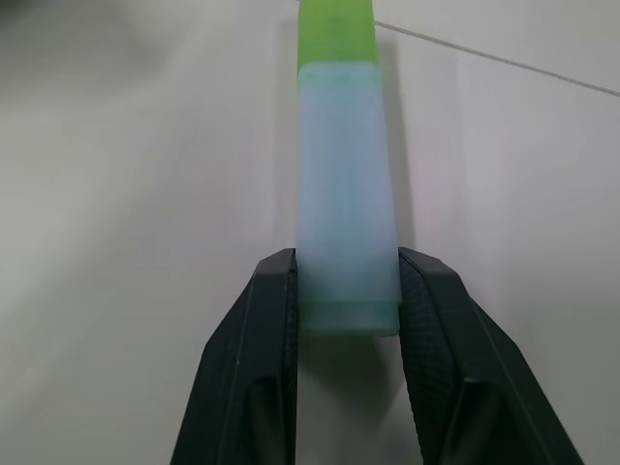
(1) Is point [422, 30] more in the foreground than point [265, 263]?
Solution: No.
(2) Is point [402, 45] more in the foreground than point [425, 316]?
Solution: No.
(3) Is point [344, 376] more in the foreground than point [232, 211]?
Solution: Yes.
